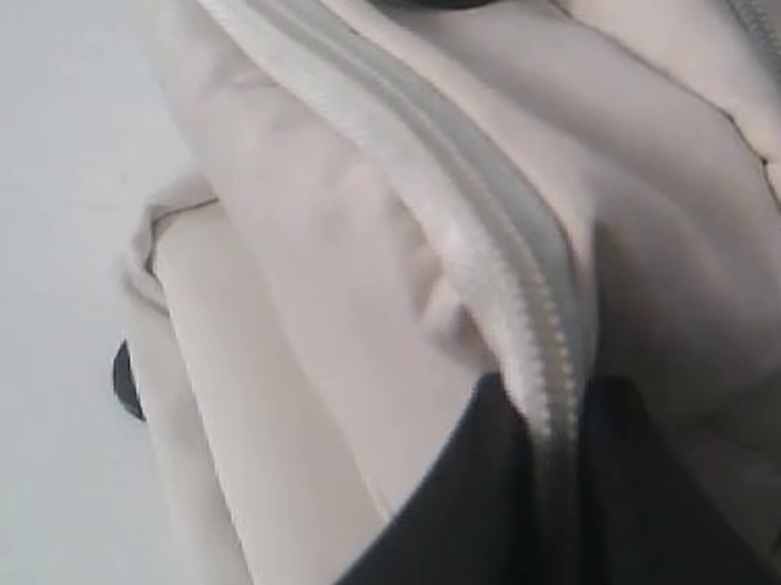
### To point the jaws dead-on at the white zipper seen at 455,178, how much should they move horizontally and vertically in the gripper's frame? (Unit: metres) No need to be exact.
0.01 m left and 0.03 m up

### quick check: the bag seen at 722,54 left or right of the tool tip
right

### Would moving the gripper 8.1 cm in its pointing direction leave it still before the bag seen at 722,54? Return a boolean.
false

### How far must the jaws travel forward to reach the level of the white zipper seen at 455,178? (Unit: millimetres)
6 mm

